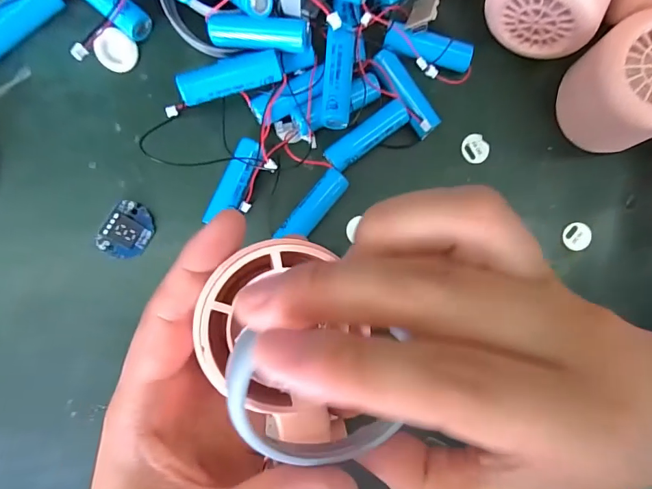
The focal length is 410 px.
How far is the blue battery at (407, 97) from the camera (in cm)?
22.5
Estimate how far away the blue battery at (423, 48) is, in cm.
22.5
